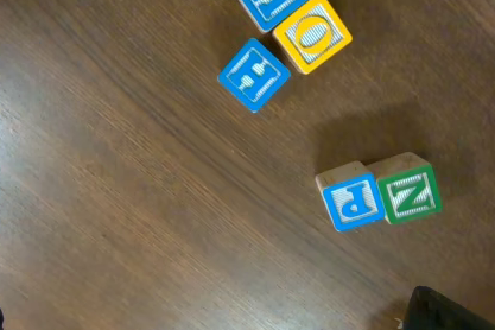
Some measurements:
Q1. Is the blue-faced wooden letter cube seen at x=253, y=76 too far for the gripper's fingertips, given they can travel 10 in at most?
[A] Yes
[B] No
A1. B

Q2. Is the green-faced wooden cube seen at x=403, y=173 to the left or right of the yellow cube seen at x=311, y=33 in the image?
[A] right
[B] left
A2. A

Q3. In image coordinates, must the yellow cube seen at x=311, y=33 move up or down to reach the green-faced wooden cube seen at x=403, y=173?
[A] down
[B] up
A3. A

